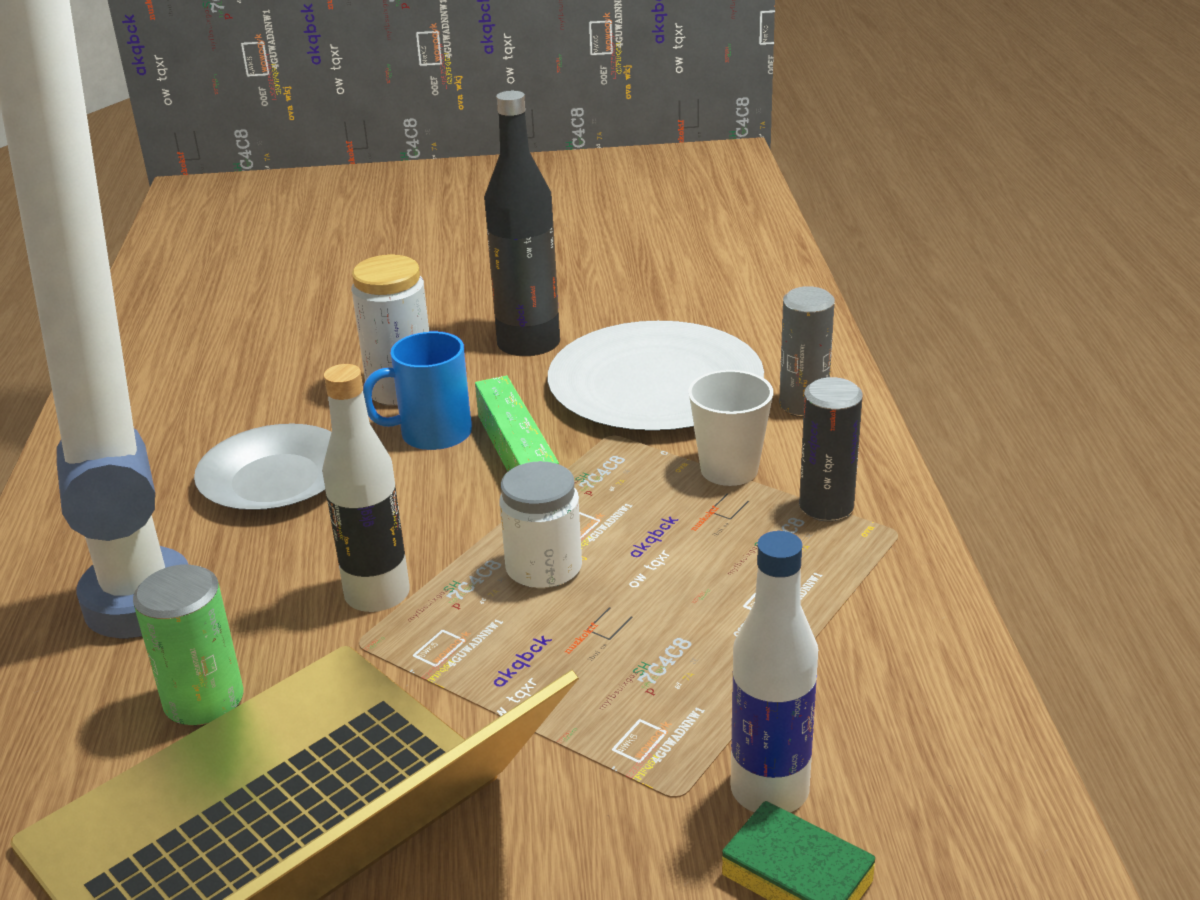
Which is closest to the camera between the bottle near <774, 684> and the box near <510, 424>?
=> The bottle
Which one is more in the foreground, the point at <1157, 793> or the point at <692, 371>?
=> The point at <692, 371>
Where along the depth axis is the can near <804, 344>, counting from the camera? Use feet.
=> 4.8 ft
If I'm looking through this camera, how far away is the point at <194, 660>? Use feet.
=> 3.6 ft
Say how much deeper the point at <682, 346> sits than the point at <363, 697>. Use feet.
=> 1.6 ft
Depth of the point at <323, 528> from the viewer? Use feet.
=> 4.5 ft
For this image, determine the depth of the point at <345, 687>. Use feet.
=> 3.8 ft
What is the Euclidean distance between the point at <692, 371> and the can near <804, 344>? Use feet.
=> 0.6 ft
